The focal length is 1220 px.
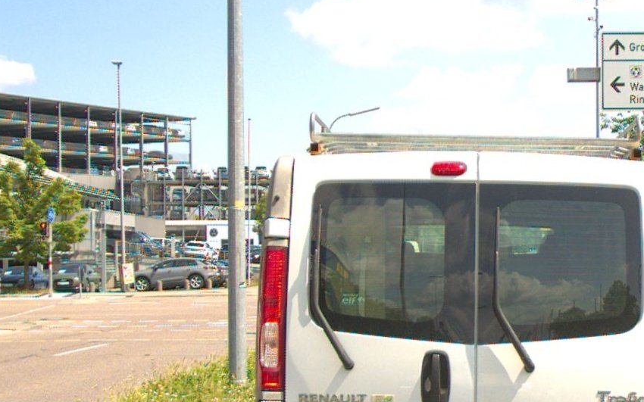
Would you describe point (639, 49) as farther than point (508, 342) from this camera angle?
Yes

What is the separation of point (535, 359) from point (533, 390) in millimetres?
123

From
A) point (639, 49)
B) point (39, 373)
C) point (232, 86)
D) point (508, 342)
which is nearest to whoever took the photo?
point (508, 342)

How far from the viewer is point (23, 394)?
50.7 feet

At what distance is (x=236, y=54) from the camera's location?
43.6 feet

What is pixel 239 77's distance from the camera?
43.5 ft

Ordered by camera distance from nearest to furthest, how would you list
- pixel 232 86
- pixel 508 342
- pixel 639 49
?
1. pixel 508 342
2. pixel 232 86
3. pixel 639 49

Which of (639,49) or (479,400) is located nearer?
(479,400)

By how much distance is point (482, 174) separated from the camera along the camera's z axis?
4.86 metres

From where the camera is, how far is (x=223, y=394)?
10683mm

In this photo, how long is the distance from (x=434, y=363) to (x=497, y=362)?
0.83 ft

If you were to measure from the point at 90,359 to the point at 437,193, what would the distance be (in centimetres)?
1669

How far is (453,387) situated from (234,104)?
8.77 m

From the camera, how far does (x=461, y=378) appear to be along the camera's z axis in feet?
15.6

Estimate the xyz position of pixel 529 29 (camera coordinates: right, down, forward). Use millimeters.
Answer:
(4798, -3805, 28158)

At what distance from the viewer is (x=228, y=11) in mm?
13316

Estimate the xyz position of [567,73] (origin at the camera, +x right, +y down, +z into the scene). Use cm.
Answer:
(572, -285, 2824)

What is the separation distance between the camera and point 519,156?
4894mm

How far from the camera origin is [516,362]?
478 cm

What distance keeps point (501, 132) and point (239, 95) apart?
337 inches

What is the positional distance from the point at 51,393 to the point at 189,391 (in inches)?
139

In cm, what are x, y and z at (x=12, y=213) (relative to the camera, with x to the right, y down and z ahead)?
(-1360, 60, 5681)

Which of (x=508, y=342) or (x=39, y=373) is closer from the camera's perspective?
(x=508, y=342)
